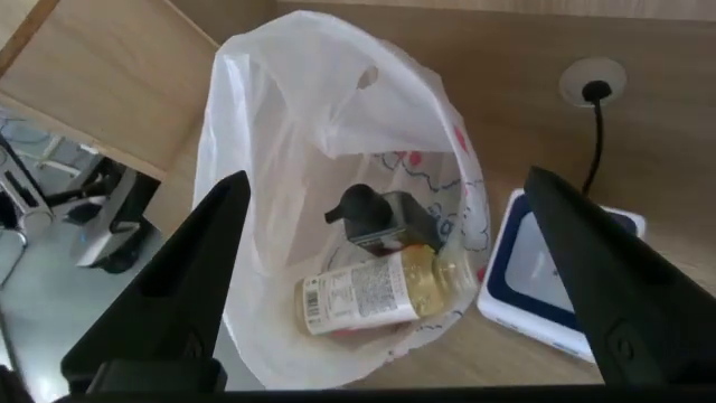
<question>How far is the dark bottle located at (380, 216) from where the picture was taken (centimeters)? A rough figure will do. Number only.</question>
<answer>31</answer>
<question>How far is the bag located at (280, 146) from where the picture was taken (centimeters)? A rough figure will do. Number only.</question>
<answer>40</answer>
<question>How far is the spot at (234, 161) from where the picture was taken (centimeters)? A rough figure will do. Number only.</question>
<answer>30</answer>
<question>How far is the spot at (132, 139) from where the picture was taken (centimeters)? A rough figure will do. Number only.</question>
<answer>64</answer>
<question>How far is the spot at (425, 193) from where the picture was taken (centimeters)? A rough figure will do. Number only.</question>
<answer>40</answer>
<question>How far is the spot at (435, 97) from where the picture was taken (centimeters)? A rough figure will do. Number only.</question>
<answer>29</answer>
